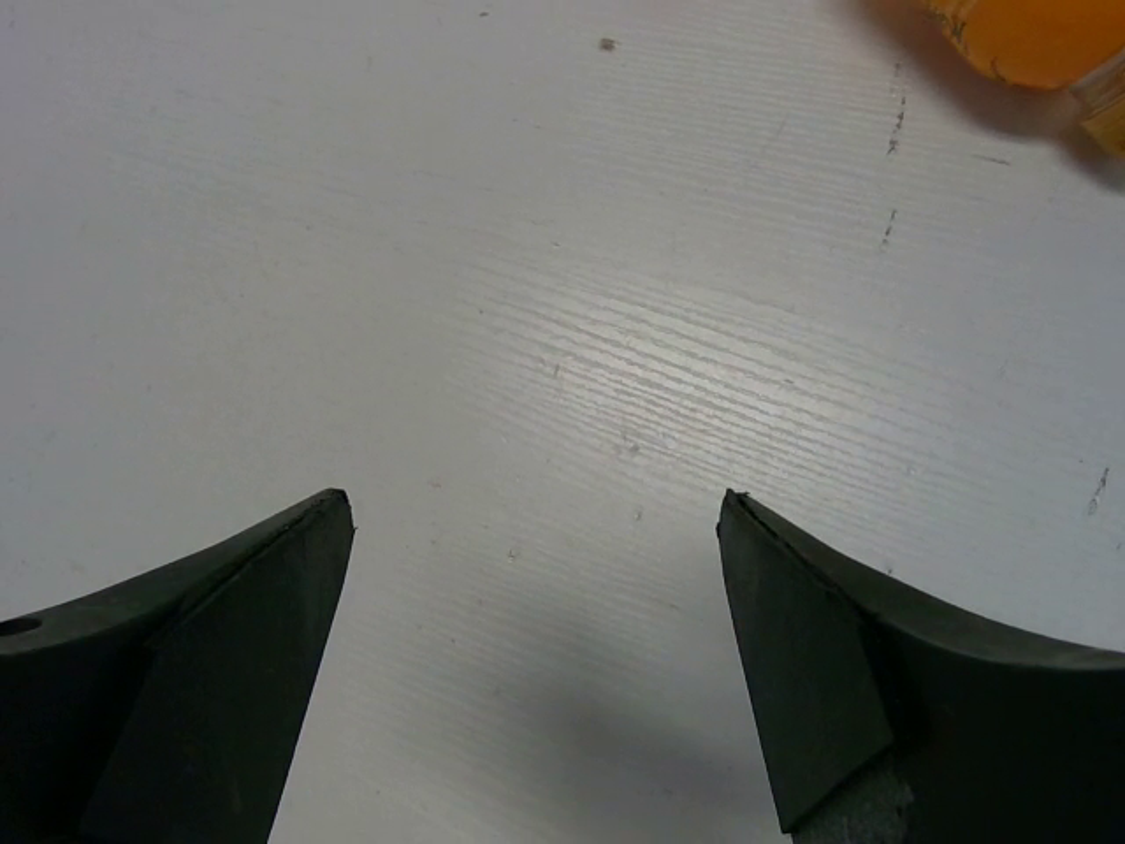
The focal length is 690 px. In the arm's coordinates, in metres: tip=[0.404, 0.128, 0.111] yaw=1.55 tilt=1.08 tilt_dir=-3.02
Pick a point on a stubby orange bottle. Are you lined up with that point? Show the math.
Stubby orange bottle: at (1052, 44)
Spot straight below the gripper: (612, 526)
Error right in the image ≈ 0.136 m
Error up in the image ≈ 0.138 m
Image right, in the arm's axes = (cos(yaw), sin(yaw)) = (cos(1.55), sin(1.55)) = (0.021, 1.000)
Image up, in the arm's axes = (-sin(yaw), cos(yaw)) = (-1.000, 0.021)
Move = error right · image right + error up · image up = 0.136 · (0.021, 1.000) + 0.138 · (-1.000, 0.021) = (-0.135, 0.139) m
New position = tip + move = (0.404, 0.128) + (-0.135, 0.139) = (0.269, 0.267) m
Distance to move = √((-0.135)² + 0.139²) = 0.194 m
Lined up (within 0.02 m)? 0.194 ≥ 0.02, so no
